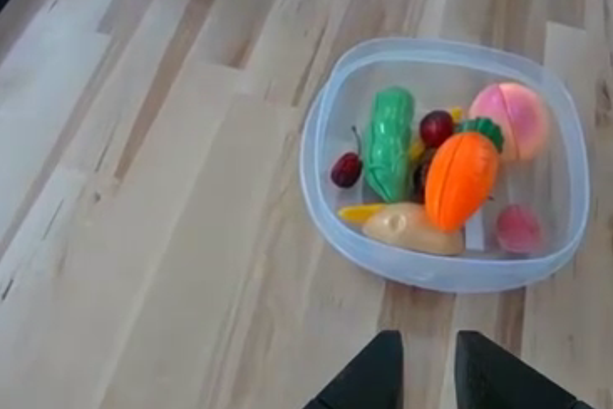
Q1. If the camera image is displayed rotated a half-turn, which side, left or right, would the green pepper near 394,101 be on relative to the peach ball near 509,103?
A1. right

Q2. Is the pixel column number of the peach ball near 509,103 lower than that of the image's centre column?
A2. no

